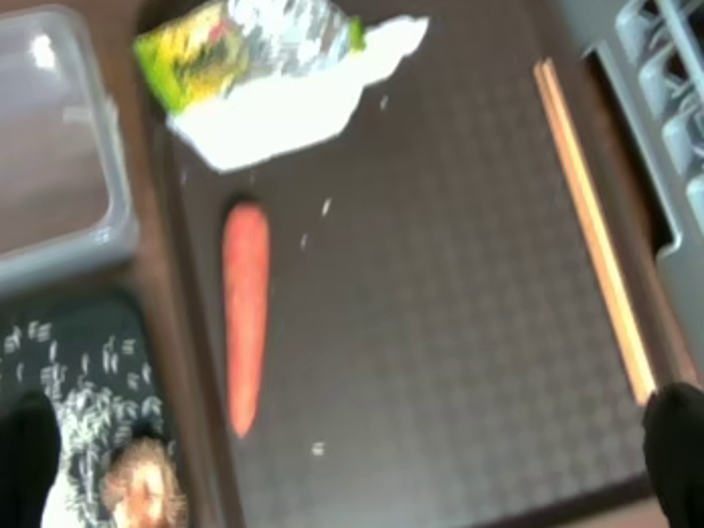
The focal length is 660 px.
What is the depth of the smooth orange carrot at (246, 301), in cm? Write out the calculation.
Actual size ≈ 13.7 cm
Edge pixels: (246, 203), (246, 431)
Size in pixels = 431 - 203 = 228 px
Depth = focal length × actual size / size in pixels = 660 × 13.7 / 228 = 39.7 cm
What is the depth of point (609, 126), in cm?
46.8
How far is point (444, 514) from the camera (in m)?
0.394
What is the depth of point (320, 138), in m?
0.445
